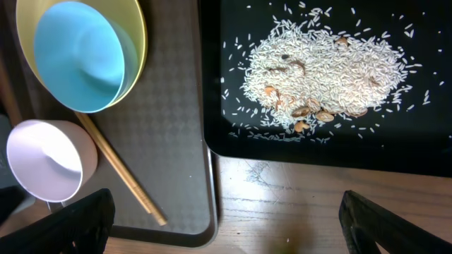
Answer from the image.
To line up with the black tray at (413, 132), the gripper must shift right.
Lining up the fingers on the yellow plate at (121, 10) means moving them 122mm to the left and 83mm up.
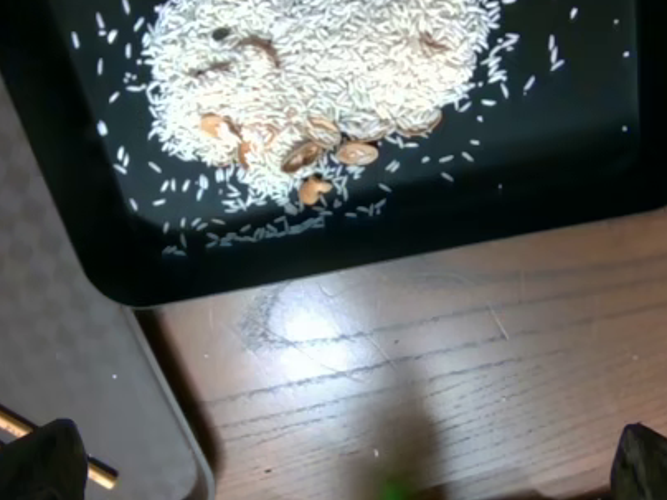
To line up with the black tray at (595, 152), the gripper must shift right.
